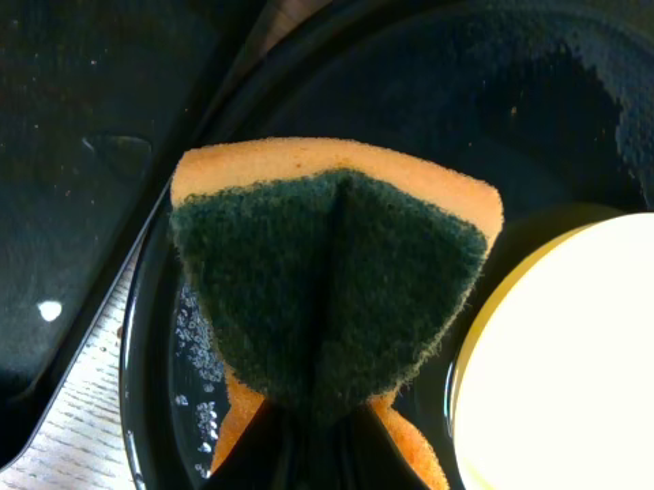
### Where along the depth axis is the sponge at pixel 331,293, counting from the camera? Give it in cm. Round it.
It's 8 cm away.

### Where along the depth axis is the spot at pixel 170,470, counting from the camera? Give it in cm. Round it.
It's 19 cm away.

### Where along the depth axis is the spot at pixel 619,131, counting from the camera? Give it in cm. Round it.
It's 22 cm away.

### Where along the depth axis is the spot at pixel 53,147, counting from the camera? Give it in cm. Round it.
It's 16 cm away.

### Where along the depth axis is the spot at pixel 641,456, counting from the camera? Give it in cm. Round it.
It's 26 cm away.

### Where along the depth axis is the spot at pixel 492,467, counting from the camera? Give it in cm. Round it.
It's 24 cm away.

